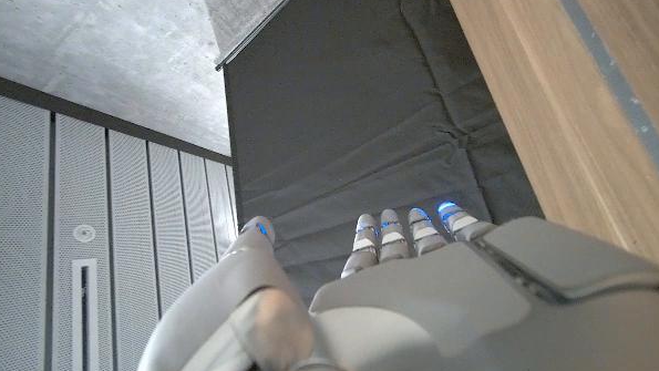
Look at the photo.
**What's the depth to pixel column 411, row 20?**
69.5 cm.

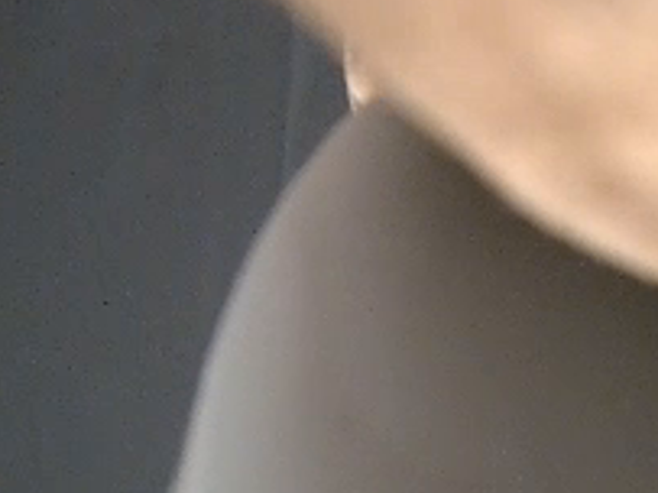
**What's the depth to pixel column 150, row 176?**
88.2 cm.

